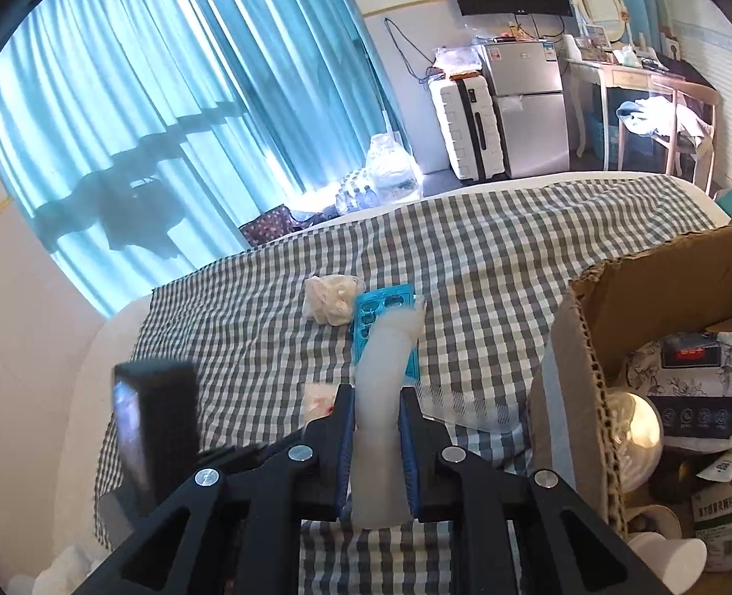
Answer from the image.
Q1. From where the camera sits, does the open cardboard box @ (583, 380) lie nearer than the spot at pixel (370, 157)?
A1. Yes

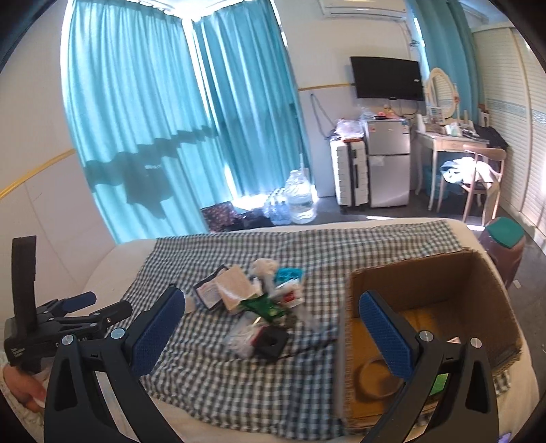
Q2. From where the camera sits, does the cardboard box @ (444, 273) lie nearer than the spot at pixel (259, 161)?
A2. Yes

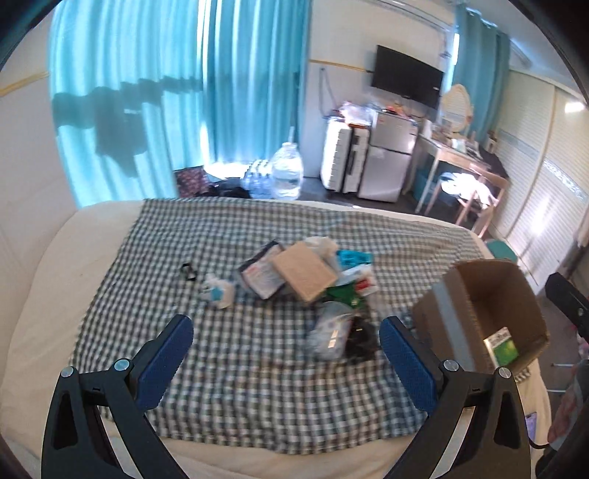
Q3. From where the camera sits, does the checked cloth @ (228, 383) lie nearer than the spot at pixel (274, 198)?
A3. Yes

